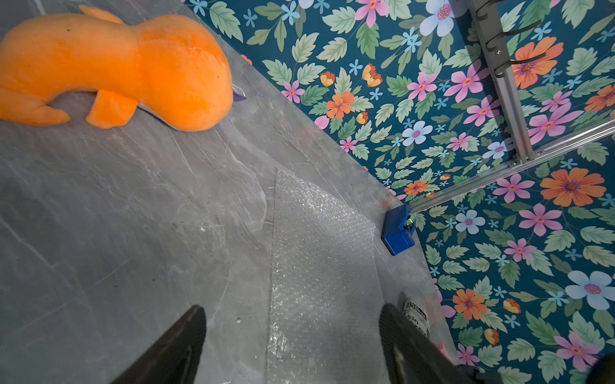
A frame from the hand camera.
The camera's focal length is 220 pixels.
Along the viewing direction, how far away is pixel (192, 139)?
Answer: around 29.4 cm
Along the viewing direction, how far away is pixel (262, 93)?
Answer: around 47.4 cm
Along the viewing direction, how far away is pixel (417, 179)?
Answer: around 81.3 cm
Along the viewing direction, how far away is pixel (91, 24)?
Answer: around 19.1 cm
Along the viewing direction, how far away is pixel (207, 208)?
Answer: around 26.6 cm
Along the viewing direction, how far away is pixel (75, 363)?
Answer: around 14.8 cm
